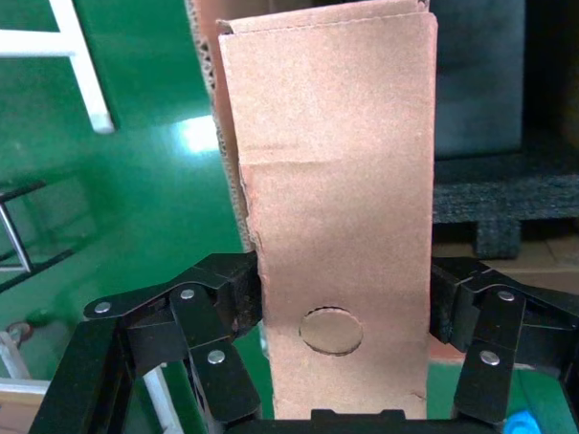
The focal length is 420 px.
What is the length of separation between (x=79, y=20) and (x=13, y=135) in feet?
1.715

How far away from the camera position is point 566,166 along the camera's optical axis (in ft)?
1.253

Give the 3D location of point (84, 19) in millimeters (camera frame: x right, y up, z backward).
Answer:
(-596, 576, -1231)

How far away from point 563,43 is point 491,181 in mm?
199

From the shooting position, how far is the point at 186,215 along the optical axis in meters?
1.423

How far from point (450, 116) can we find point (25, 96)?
4.740ft

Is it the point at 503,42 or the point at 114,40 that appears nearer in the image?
the point at 503,42

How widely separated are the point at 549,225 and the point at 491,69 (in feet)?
0.614

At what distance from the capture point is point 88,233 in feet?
5.193

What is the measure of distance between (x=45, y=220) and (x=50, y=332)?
61.4 centimetres

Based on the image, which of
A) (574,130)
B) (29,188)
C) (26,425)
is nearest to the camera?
(574,130)

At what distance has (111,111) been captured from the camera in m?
1.333

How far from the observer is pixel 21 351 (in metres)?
2.034

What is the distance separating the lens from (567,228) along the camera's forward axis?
1.464 ft

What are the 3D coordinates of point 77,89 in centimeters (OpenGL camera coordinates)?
(-67.1, 40.6, -134.1)

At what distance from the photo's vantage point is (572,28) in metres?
0.419

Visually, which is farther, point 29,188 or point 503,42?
point 29,188

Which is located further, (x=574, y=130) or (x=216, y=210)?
(x=216, y=210)

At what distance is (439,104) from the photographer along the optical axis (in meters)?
0.469

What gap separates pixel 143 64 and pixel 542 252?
117.8 cm

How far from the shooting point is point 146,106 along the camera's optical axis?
1294 mm

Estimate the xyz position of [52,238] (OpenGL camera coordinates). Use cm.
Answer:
(-92.9, -8.5, -164.9)

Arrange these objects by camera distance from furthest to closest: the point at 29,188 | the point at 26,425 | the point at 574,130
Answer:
the point at 29,188 > the point at 26,425 > the point at 574,130
